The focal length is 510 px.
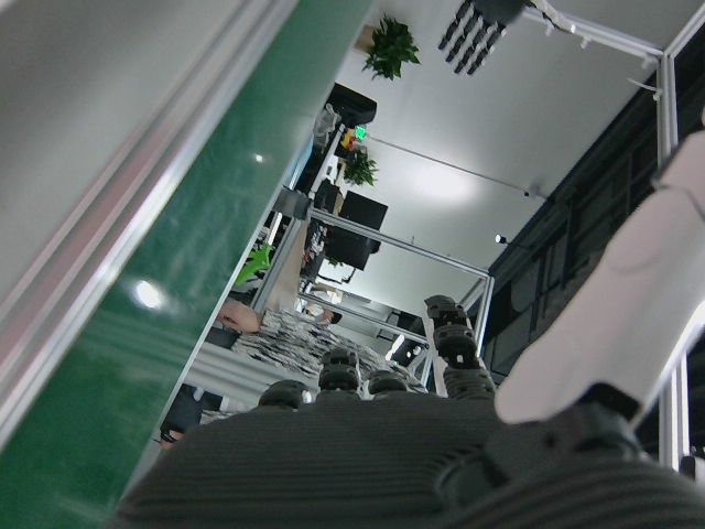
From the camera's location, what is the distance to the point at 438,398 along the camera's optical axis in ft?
0.37

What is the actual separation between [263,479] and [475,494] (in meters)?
0.04

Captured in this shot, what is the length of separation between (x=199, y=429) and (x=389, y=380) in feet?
0.49

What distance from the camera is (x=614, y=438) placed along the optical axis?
76 millimetres

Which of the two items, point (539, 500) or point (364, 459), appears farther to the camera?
point (364, 459)

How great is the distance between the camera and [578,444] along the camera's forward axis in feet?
0.25

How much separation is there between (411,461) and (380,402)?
21 mm

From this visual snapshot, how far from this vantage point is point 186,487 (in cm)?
9.0

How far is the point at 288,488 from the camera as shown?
0.286 ft

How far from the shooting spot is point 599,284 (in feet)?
0.29

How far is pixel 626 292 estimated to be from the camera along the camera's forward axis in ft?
0.28

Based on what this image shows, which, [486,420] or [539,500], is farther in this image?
[486,420]

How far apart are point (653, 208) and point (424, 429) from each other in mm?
57

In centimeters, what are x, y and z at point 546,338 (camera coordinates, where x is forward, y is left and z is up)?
(9.1, -3.4, -1.3)

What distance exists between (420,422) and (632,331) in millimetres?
42

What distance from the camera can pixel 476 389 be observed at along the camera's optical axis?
19.3 cm

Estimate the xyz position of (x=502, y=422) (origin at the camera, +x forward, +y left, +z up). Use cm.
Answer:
(9.2, -2.7, -2.8)

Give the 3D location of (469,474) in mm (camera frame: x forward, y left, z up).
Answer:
(85, -19, -34)

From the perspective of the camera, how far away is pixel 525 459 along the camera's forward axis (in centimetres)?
8.2
